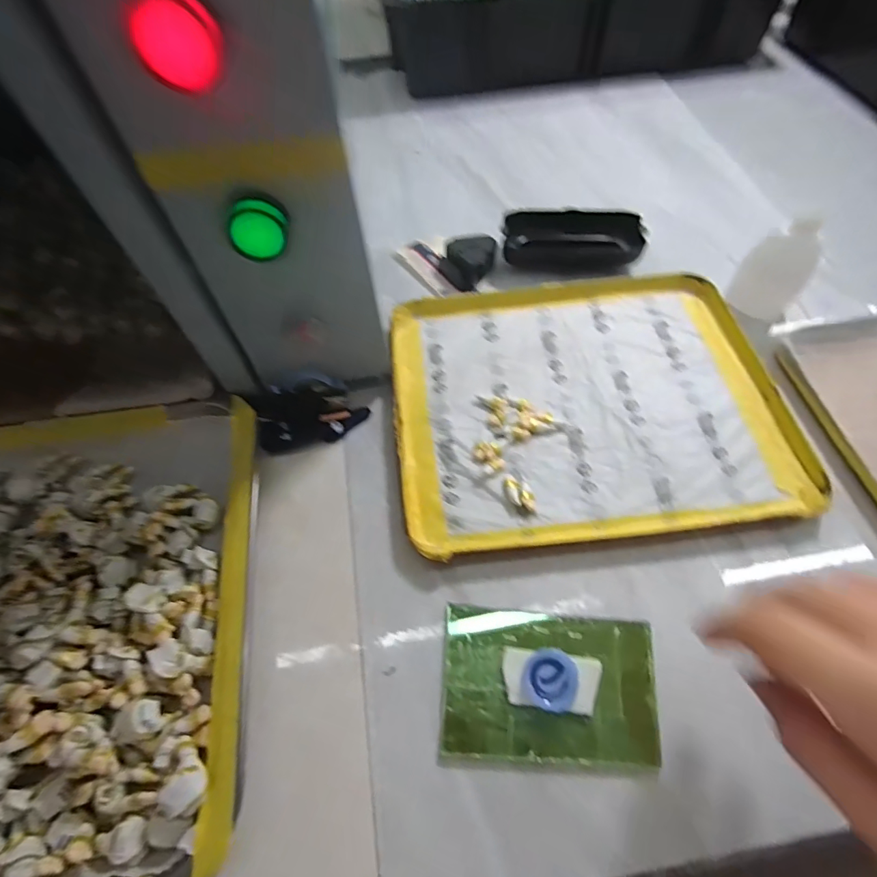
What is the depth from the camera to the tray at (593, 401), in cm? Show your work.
Edge pixels: (401, 504), (817, 455)
Real size across the line of sight ≈ 28.4 cm
Apparent size = sqrt((817 - 401)^2 + (504 - 455)^2) = 419 px
Focal length ≈ 480 px
Depth = focal length * real size / apparent size = 480 * 28.4 / 419 = 32.5 cm
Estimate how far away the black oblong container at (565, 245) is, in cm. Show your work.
Edge pixels: (503, 242), (646, 242)
Real size across the line of sight ≈ 11.9 cm
Apparent size = 646 - 503 = 143 px
Depth = focal length * real size / apparent size = 480 * 11.9 / 143 = 39.9 cm
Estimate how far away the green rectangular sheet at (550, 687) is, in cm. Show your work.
Edge pixels: (441, 690), (656, 690)
Real size across the line of sight ≈ 10.7 cm
Apparent size = 656 - 441 = 215 px
Depth = focal length * real size / apparent size = 480 * 10.7 / 215 = 23.9 cm
